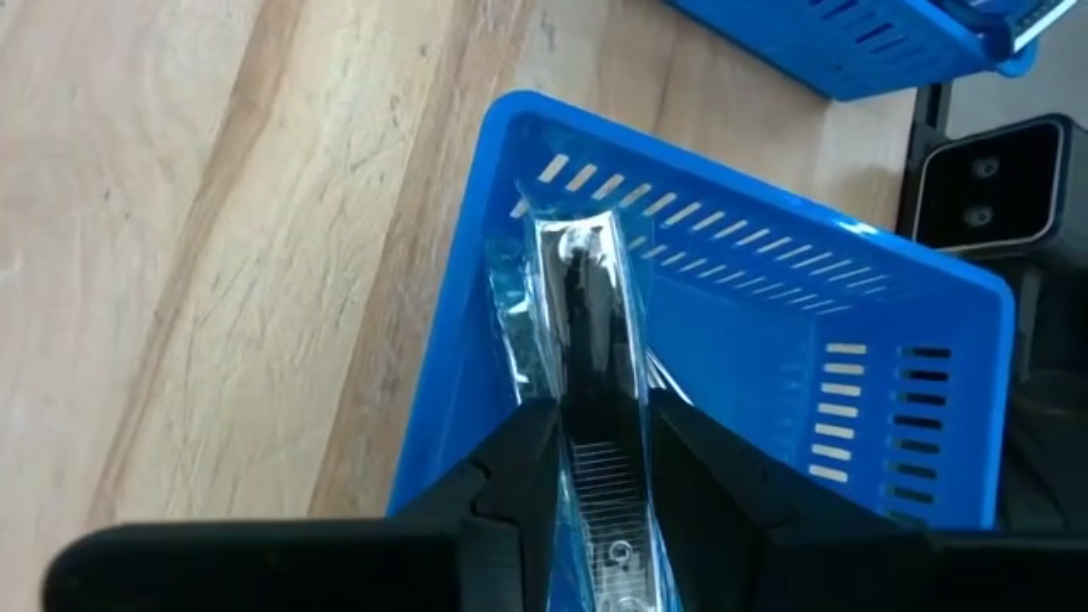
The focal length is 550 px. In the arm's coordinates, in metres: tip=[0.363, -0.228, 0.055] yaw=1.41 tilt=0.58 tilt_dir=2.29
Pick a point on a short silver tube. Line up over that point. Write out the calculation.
Short silver tube: pixel (582, 332)
Spot straight below the gripper: (599, 407)
Offset right in the image ≈ -0.007 m
Offset up in the image ≈ 0.015 m
Image right, in the arm's axes = (cos(yaw), sin(yaw)) = (cos(1.41), sin(1.41)) = (0.160, 0.987)
Image up, in the arm's axes = (-sin(yaw), cos(yaw)) = (-0.987, 0.160)
Move = offset right × image right + offset up × image up = -0.007 × (0.160, 0.987) + 0.015 × (-0.987, 0.160) = (-0.016, -0.005) m
New position = tip + move = (0.363, -0.228) + (-0.016, -0.005) = (0.347, -0.233) m
Length of the move = √((-0.016)² + (-0.005)²) = 0.017 m
Lined up already (within 0.02 m)? 0.017 < 0.02, so yes
